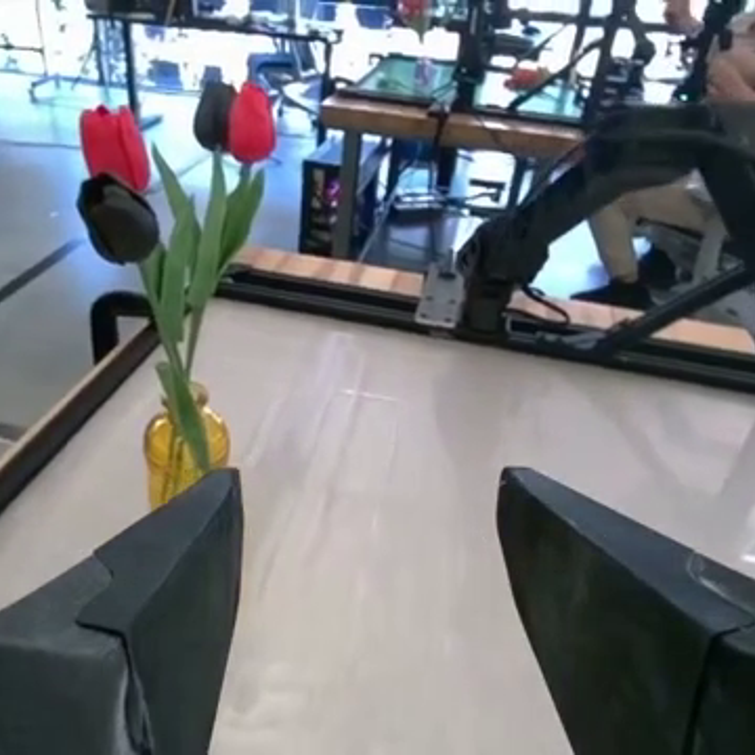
<question>Please say whether the vase at x=181, y=445 lies to the right of the robot's hand.</question>
<answer>nope</answer>
<question>How far ahead of your fingertips is the vase at x=181, y=445, counting only the way the gripper faces?</question>
<answer>34.9 centimetres along the approach axis.</answer>
